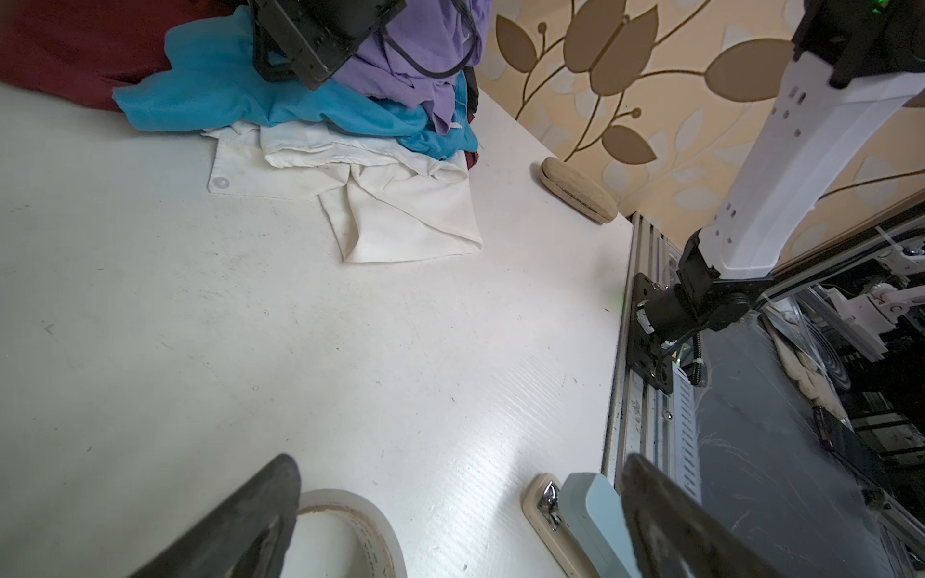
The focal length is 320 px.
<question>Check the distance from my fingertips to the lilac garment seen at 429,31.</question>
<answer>about 42 cm</answer>
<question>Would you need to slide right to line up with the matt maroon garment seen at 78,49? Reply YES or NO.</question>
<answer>NO</answer>
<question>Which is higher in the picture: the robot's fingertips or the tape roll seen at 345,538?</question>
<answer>the robot's fingertips</answer>
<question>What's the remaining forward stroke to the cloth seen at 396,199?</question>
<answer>about 29 cm</answer>
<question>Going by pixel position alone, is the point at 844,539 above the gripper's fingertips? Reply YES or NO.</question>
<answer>NO</answer>
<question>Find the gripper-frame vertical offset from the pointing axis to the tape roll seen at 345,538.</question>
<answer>13 cm down</answer>
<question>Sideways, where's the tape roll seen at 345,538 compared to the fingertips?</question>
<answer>7 cm to the left</answer>
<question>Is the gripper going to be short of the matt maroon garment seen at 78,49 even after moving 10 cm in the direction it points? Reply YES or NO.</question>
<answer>YES</answer>
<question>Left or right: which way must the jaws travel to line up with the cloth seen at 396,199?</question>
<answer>left</answer>
